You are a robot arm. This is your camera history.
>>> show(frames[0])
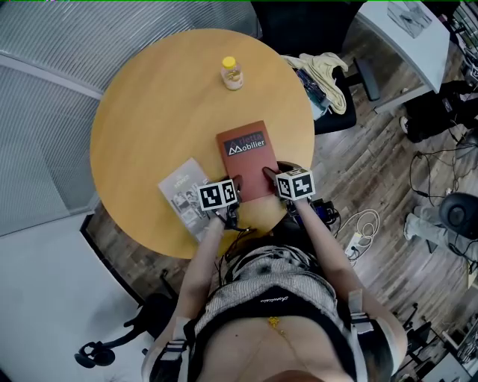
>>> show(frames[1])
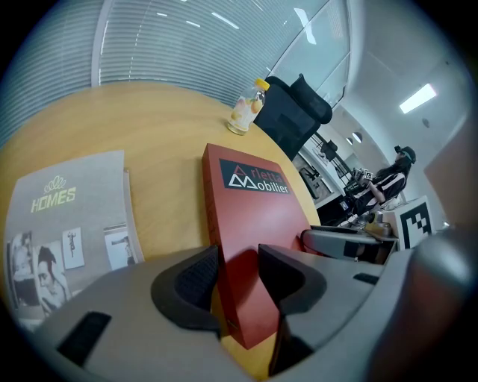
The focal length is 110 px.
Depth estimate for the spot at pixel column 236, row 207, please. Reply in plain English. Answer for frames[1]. 121 mm, roughly.
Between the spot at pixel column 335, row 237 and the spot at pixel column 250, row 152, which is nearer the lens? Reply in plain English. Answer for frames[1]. The spot at pixel column 335, row 237 is closest.
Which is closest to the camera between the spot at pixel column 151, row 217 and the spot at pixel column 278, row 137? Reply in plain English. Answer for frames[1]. The spot at pixel column 151, row 217 is nearer.
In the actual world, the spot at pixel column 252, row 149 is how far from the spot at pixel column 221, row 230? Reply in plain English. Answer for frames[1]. Close to 276 mm.
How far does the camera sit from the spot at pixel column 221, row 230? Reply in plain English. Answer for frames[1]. That's 105 mm.
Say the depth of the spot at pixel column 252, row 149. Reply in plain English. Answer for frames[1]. About 321 mm from the camera.
